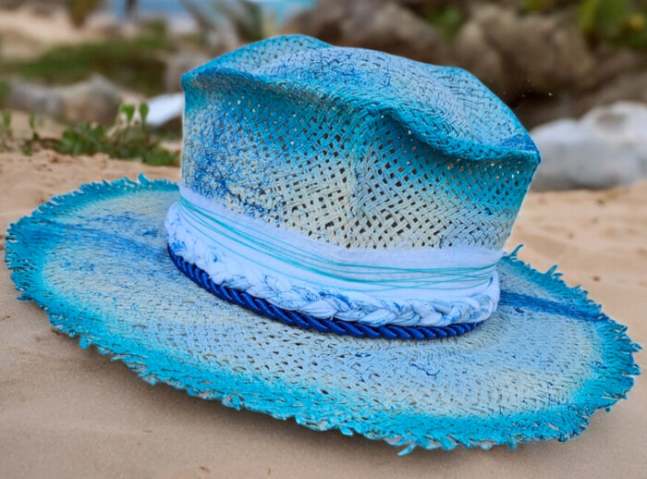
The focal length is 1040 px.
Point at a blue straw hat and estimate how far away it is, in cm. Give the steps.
Pixel: (334, 258)
Endpoints: (47, 202), (625, 327)
Span in pixels = √((625 − 47)² + (327 − 202)²) = 591 px
Real span ≈ 33.8 cm
Depth = focal length × real span / span in pixels = 1040 × 33.8 / 591 = 59.5 cm
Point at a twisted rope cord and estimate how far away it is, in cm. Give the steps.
Pixel: (313, 321)
Endpoints: (172, 260), (471, 329)
Span in pixels = √((471 − 172)² + (329 − 260)²) = 307 px
Real span ≈ 17.5 cm
Depth = focal length × real span / span in pixels = 1040 × 17.5 / 307 = 59.3 cm
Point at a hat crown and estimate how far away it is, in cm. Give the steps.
Pixel: (354, 147)
Endpoints: (185, 114), (529, 180)
Span in pixels = √((529 − 185)² + (180 − 114)²) = 350 px
Real span ≈ 20.1 cm
Depth = focal length × real span / span in pixels = 1040 × 20.1 / 350 = 59.7 cm
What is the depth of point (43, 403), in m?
0.55
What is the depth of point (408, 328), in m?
0.60
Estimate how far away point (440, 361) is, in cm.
58.7
